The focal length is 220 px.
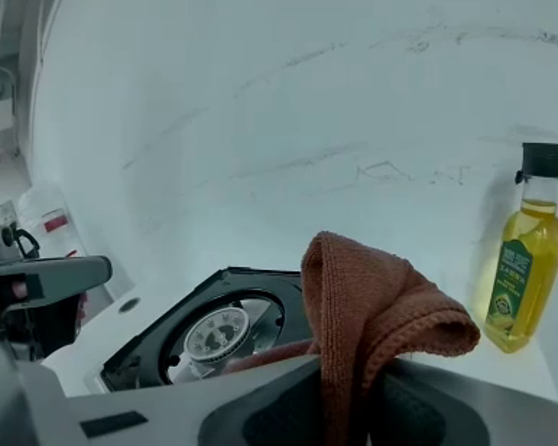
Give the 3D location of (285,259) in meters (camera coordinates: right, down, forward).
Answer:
(0.008, 0.053, 0.322)

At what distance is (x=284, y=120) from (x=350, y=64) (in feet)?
0.311

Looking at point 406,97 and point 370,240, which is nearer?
point 406,97

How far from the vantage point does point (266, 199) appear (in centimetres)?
30.2

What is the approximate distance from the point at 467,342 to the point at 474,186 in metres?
0.170

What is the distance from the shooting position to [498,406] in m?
0.026

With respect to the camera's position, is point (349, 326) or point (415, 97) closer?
point (349, 326)

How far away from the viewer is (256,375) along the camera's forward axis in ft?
0.252

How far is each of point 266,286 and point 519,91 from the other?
0.332 meters

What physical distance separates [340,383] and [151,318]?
491 millimetres

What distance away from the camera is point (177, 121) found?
1.151ft

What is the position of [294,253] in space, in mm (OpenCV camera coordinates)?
(20, 42, 309)

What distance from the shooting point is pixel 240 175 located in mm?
313

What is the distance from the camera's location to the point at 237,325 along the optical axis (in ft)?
0.672

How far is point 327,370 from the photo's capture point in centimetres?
7.4

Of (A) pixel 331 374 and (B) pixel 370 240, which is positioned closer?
(A) pixel 331 374

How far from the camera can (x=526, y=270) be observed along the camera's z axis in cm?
9.8

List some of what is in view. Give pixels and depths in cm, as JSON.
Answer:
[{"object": "yellow bottle", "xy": [522, 257], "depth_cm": 10.2}, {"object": "brown cloth", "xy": [370, 313], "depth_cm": 8.2}]
